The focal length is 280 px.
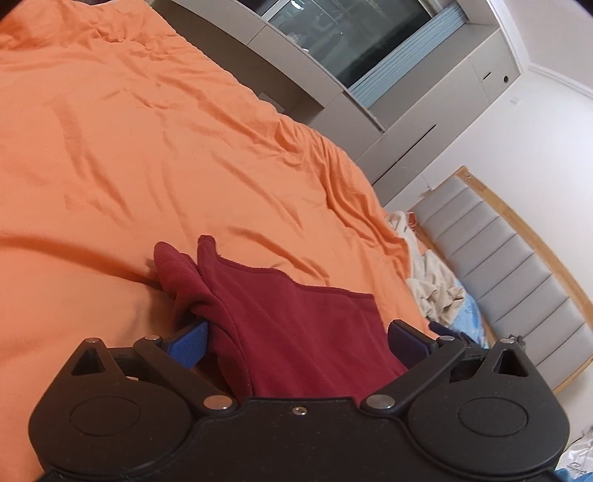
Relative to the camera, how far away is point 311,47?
2.02 m

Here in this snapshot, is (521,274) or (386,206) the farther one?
(386,206)

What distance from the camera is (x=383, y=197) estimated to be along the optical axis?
7.395ft

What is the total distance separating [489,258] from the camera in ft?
4.07

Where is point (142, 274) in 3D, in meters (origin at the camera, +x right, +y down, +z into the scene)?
(-0.129, 0.014, 0.200)

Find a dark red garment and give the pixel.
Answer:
(282, 319)

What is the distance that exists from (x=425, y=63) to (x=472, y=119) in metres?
0.64

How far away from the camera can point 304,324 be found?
34.2cm

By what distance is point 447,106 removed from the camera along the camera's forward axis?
1756 millimetres

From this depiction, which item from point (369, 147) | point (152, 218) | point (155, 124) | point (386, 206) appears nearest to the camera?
point (152, 218)

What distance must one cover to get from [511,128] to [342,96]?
4.652 feet

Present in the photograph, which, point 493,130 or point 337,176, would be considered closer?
point 337,176

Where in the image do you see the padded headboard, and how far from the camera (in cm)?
[519, 267], 109.5 cm

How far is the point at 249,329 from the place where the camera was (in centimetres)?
25.8

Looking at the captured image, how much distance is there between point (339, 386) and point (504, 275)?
4.346 ft

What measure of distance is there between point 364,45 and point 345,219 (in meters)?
2.27

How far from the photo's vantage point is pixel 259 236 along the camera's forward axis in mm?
444

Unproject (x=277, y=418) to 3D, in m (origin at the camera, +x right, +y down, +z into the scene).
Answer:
(-0.005, 0.037, 0.056)

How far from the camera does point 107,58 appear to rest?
432mm
